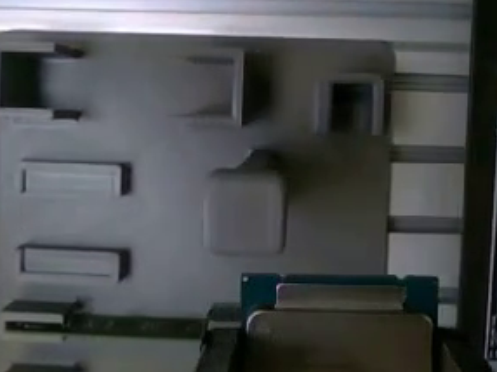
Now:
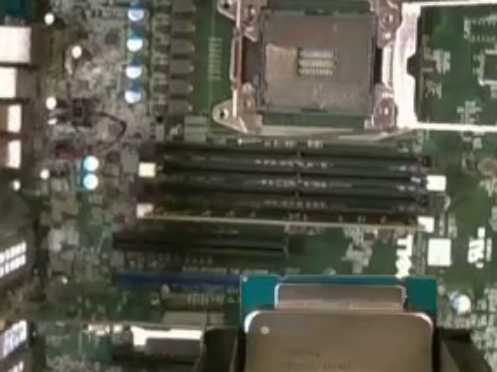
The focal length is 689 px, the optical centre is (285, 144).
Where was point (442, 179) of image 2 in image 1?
out of view
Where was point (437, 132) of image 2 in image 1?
out of view
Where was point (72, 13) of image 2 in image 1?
out of view
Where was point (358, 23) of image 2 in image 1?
out of view
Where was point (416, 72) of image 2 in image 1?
out of view
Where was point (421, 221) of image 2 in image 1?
out of view
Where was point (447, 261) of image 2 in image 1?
out of view
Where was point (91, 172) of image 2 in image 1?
out of view
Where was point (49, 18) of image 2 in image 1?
out of view
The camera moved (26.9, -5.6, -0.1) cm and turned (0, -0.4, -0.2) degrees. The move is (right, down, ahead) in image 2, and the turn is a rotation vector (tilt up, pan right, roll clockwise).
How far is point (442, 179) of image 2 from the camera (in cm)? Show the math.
Match in image 1: out of view, so can't triangulate
Depth ≈ 33.7 cm
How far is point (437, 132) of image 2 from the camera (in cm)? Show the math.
Match in image 1: out of view, so can't triangulate
Depth ≈ 35.4 cm
